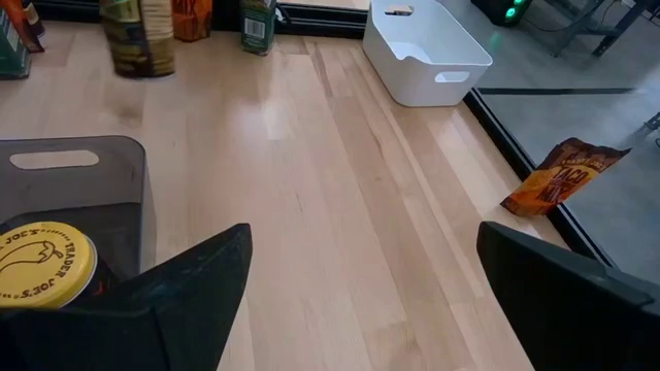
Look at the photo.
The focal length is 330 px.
Which statement about distance from the camera is false: the taco seasoning packet seen at (575, 161) is nearer or the yellow lid is nearer? the taco seasoning packet is nearer
Moving leftward in the image from the taco seasoning packet seen at (575, 161), is the gripper heading toward or away from the yellow lid? toward
If your gaze crosses the photo side to side and lands on the yellow lid later than the taco seasoning packet seen at (575, 161), which edge is it heading toward, right or left? left
Would the yellow lid need a longer hook than the taco seasoning packet seen at (575, 161) to pull it in to the camera? no
